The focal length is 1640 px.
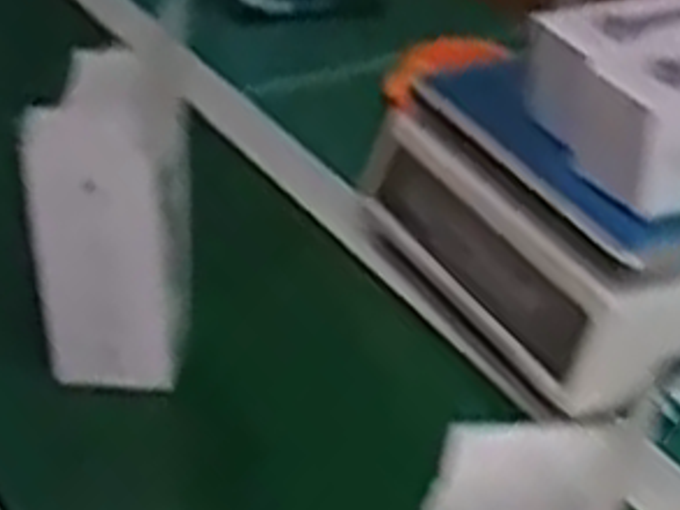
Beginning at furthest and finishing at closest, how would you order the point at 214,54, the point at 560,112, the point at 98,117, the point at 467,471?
the point at 214,54
the point at 560,112
the point at 98,117
the point at 467,471

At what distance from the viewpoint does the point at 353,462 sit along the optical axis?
41.74 inches

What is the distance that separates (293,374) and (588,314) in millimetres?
223

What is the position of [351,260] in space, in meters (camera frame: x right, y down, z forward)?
(0.007, 0.004, 1.039)

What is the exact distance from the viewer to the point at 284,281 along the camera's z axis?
103.8 cm

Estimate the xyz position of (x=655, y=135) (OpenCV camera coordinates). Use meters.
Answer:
(0.174, -0.066, 0.910)

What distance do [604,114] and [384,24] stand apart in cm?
61.9

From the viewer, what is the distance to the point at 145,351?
981 millimetres

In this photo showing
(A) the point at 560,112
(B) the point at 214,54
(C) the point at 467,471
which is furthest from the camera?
(B) the point at 214,54

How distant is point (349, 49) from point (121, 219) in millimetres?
648

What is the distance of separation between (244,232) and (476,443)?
1.315 ft

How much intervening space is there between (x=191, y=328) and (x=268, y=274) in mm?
59

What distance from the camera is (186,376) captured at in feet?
3.43

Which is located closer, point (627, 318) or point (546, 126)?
point (627, 318)

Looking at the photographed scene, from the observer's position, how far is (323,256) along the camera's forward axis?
1.04 metres

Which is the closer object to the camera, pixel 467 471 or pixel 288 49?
pixel 467 471

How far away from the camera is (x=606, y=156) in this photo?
94.6 centimetres

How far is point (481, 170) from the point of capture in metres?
1.07

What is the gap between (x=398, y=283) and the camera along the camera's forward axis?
105.3cm

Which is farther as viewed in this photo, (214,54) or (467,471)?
(214,54)

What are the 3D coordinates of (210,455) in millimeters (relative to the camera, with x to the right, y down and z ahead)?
(-84, 129, 1056)

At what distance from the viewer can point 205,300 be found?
1034 mm

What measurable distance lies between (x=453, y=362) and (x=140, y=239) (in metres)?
0.23
